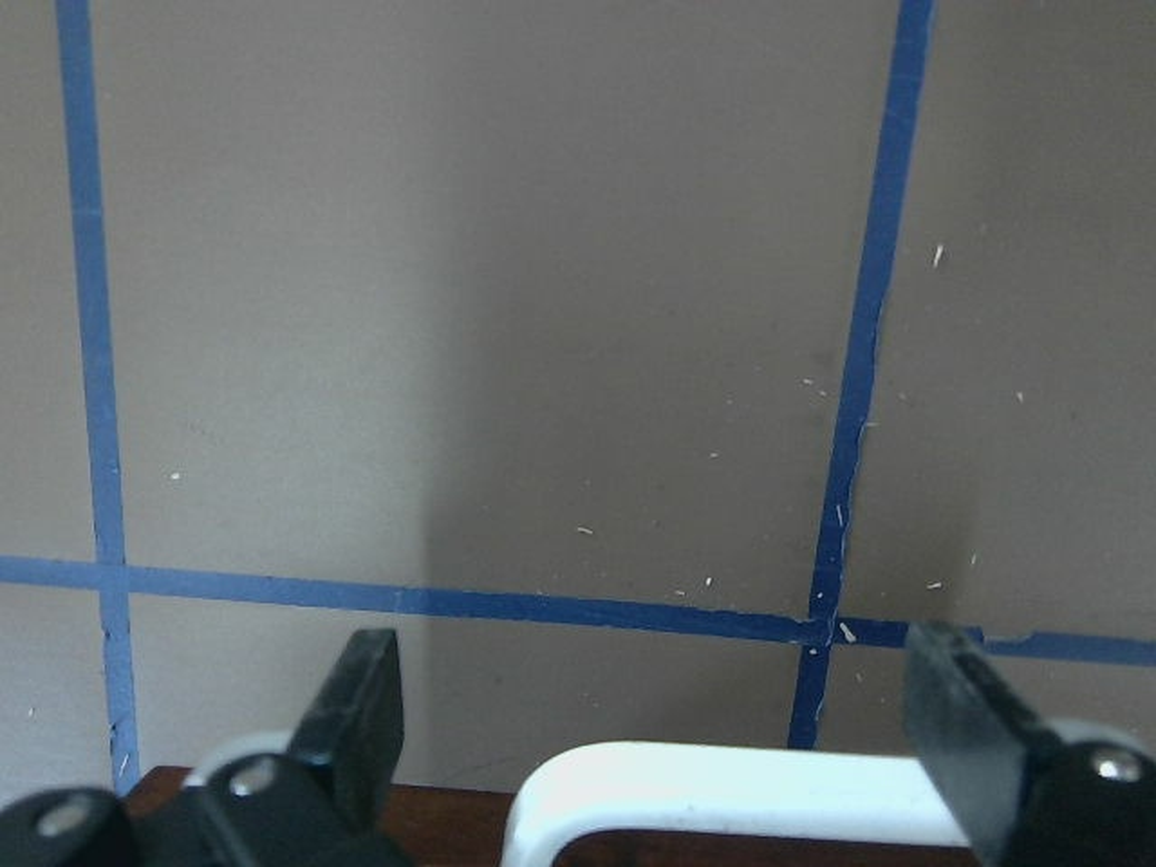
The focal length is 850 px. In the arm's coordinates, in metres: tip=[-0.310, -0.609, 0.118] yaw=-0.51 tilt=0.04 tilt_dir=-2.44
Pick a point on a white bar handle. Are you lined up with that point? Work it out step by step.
White bar handle: at (723, 795)
Spot straight below the gripper: (640, 464)
Offset right in the image: about 0.012 m
Offset up in the image: about -0.028 m
Image right, in the arm's axes = (cos(yaw), sin(yaw)) = (cos(-0.51), sin(-0.51)) = (0.873, -0.488)
Image up, in the arm's axes = (-sin(yaw), cos(yaw)) = (0.488, 0.873)
Move = offset right * image right + offset up * image up = 0.012 * (0.873, -0.488) + (-0.028) * (0.488, 0.873) = (-0.003, -0.030) m
Goal = tip + move = (-0.310, -0.609) + (-0.003, -0.030) = (-0.313, -0.639) m
Distance to move = sqrt((-0.003)^2 + (-0.030)^2) = 0.030 m
Lined up (within 0.02 m)? 0.030 >= 0.02, so no
